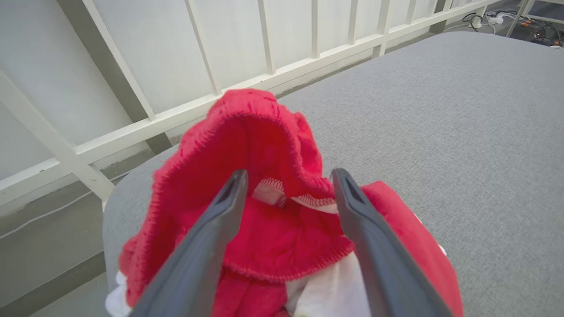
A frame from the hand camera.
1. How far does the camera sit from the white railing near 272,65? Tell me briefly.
The depth of the white railing near 272,65 is 25.6 inches.
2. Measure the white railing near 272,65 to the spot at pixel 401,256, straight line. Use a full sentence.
Taking depth into account, the white railing near 272,65 and the spot at pixel 401,256 are 26.2 inches apart.
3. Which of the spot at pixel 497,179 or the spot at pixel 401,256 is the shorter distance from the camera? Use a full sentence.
In the depth comparison of the spot at pixel 497,179 and the spot at pixel 401,256, the closer one is the spot at pixel 401,256.
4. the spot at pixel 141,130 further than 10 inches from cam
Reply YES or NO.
YES
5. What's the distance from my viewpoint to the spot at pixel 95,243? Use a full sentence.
Looking through the camera, the spot at pixel 95,243 is about 20.3 inches away.
